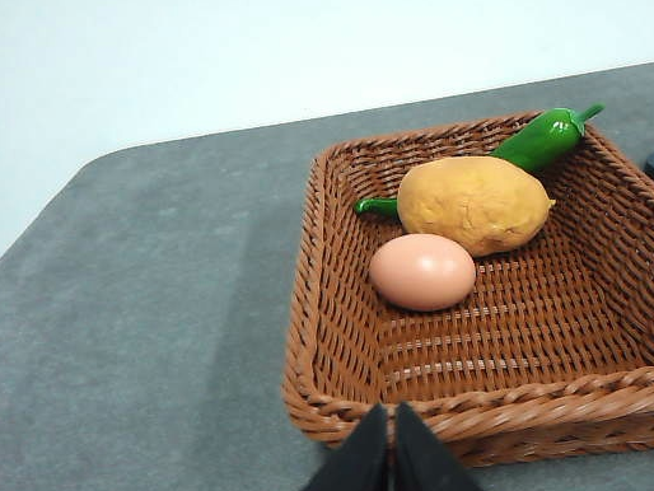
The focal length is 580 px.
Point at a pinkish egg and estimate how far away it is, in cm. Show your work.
Pixel: (423, 270)
Edge pixels: (369, 272), (475, 272)
Span in the image = 475 − 369 = 106 px
Physical span ≈ 5.8 cm
Distance = focal length × physical span / span in the image = 580 × 5.8 / 106 = 31.7 cm
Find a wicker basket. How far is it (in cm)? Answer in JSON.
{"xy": [356, 358], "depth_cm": 28.0}
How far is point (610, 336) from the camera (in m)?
0.295
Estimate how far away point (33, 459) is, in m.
0.286
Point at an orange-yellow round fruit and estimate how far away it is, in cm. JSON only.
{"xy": [472, 204], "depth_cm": 33.4}
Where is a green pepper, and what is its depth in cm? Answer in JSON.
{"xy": [541, 135], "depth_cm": 38.1}
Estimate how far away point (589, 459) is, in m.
0.247
